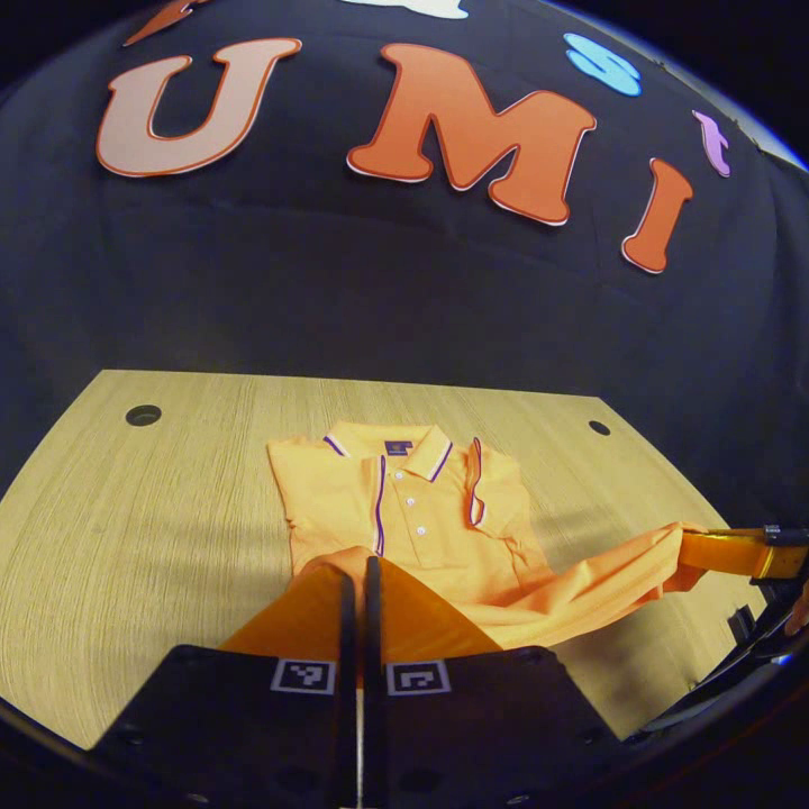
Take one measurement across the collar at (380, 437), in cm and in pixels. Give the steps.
True size ~ 16.1 cm
Edge pixels: (333, 424), (449, 458)
Size in pixels = sqrt((449 - 333)**2 + (458 - 424)**2) = 121 px
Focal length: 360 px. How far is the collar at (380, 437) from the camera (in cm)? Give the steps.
Depth = focal length * true size / size in pixels = 360 * 16.1 / 121 = 47.9 cm
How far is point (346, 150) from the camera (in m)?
0.341
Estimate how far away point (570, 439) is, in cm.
54.5
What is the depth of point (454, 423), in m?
0.543
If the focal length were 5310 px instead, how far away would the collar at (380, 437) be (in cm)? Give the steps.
Depth = focal length * true size / size in pixels = 5310 * 16.1 / 121 = 706.5 cm
